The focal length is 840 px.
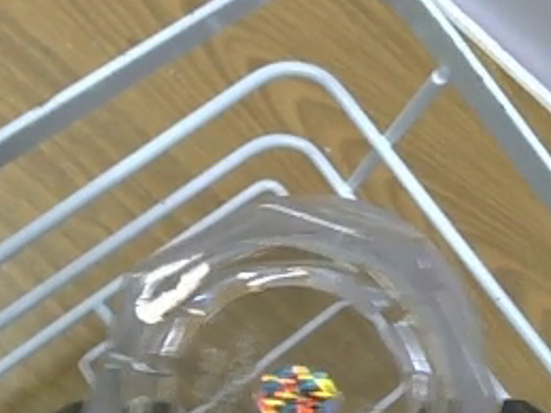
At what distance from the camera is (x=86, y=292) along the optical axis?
0.840 feet

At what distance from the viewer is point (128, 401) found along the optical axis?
0.135 metres

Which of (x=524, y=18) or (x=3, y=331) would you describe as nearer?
(x=3, y=331)

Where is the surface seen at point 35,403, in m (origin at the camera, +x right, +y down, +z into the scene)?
(-0.070, 0.058, 0.244)

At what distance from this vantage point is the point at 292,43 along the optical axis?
0.956ft

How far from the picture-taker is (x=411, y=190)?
275 millimetres

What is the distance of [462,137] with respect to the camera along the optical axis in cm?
29.1

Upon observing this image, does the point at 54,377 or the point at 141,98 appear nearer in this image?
the point at 54,377

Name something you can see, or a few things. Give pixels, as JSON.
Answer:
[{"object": "clear faceted drinking glass", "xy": [284, 403]}]

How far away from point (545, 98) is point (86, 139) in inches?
6.34

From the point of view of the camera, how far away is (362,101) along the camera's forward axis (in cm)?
29.0

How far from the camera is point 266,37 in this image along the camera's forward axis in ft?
0.951

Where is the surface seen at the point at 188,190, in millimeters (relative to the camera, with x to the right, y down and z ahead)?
(-26, -4, 261)

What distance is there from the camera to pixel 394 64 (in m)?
0.295

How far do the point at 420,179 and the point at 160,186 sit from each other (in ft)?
0.283

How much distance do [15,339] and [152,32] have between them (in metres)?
0.108

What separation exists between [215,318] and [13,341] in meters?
0.129
